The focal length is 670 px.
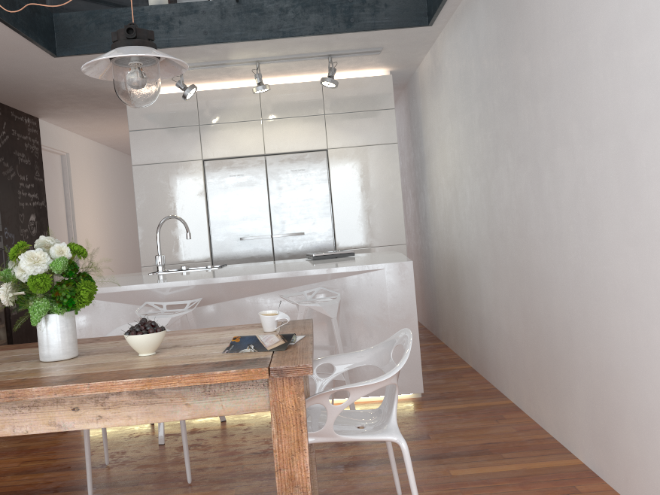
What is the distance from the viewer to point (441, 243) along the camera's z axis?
5722 millimetres

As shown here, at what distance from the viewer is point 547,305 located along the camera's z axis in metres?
3.22

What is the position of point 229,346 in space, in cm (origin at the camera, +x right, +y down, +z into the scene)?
(-34, 34, 227)

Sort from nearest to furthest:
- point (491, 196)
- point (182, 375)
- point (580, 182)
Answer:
point (182, 375) → point (580, 182) → point (491, 196)

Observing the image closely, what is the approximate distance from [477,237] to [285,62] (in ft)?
7.00

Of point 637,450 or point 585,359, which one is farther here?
point 585,359

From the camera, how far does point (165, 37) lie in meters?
4.72

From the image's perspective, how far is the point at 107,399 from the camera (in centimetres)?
196

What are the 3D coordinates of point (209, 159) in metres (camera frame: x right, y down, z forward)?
(-1.08, -0.80, 5.98)

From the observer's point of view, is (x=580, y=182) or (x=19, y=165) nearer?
(x=580, y=182)

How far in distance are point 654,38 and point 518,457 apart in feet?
6.23

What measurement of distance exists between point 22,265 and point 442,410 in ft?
8.35

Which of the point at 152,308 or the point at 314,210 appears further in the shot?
the point at 314,210

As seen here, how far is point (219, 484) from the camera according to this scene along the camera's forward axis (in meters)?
3.03

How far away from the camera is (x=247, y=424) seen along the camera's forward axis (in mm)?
3947

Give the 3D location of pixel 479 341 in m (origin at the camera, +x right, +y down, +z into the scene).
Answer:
(1.04, 0.65, 4.68)

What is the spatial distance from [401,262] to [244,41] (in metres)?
2.00

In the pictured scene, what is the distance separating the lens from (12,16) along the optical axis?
13.1 feet

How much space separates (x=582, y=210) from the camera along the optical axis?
8.88 feet

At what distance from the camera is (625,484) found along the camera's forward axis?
255 centimetres

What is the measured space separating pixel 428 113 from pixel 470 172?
1456 millimetres

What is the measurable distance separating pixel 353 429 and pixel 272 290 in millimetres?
1792

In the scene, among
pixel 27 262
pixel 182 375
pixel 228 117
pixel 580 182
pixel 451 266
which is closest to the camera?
pixel 182 375
